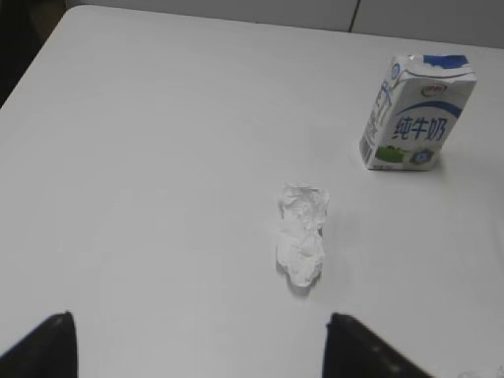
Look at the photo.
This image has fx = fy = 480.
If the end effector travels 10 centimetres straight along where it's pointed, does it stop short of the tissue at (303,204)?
Yes
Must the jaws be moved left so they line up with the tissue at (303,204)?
No
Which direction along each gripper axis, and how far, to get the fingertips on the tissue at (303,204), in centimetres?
9.6 centimetres to the right, then 6.6 centimetres down, then 29.9 centimetres forward
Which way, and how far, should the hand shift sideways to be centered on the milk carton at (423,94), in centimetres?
19.6 centimetres to the right
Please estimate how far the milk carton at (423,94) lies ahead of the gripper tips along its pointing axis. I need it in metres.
About 0.329 metres
